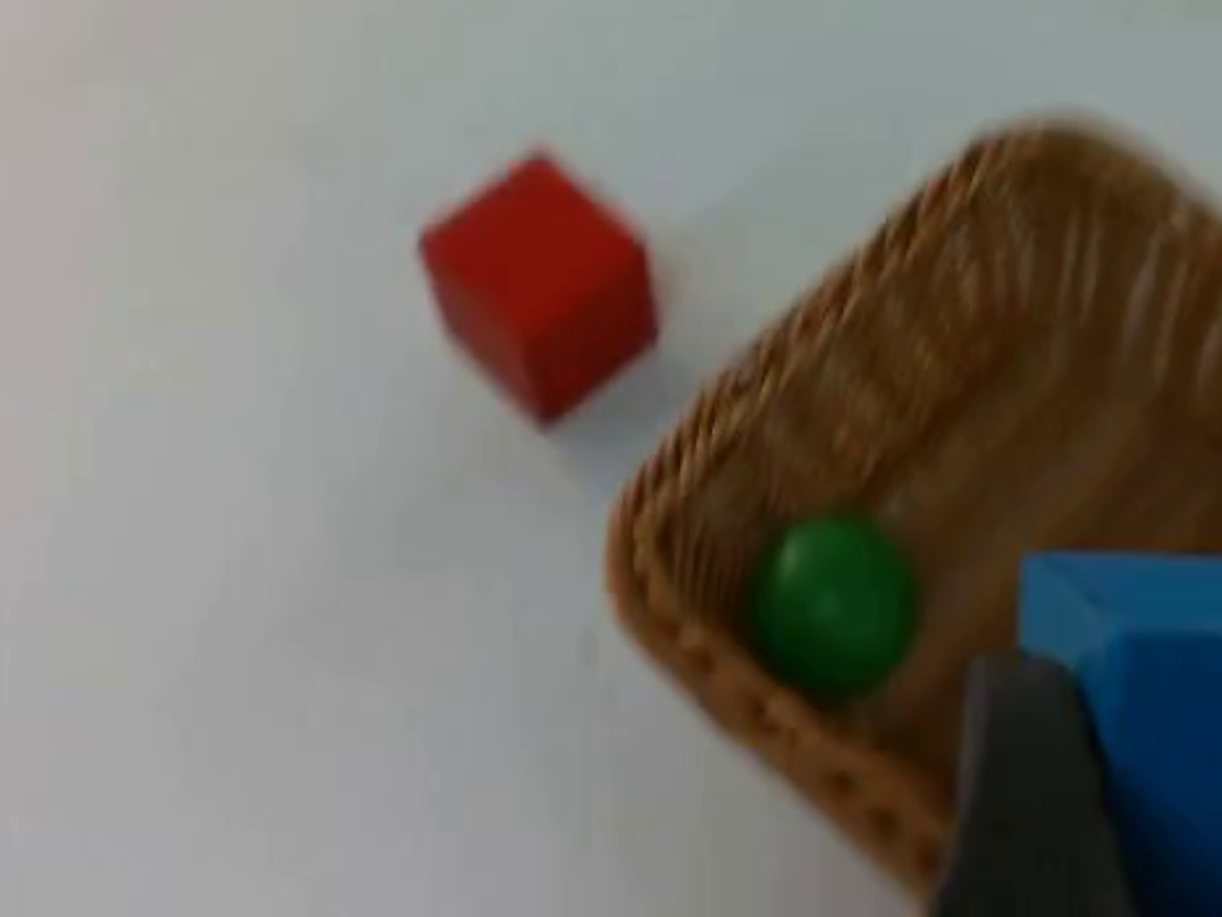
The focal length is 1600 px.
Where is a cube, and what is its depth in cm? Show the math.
Position in the image: (534, 271)
Edges: (473, 198), (613, 372)
Span in pixels = sqrt((613 - 473)**2 + (372 - 198)**2) = 223 px
Actual span ~ 6.5 cm
Depth = focal length * actual span / span in pixels = 1600 * 6.5 / 223 = 46.6 cm
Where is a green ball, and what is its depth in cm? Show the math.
Position in the image: (834, 603)
Edges: (833, 516), (833, 697)
Span in pixels = 697 - 516 = 181 px
Actual span ~ 4.5 cm
Depth = focal length * actual span / span in pixels = 1600 * 4.5 / 181 = 39.8 cm
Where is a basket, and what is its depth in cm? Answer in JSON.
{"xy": [1055, 358], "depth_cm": 48.1}
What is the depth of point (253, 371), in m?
0.48
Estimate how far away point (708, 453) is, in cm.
40.8
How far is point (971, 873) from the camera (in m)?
0.08
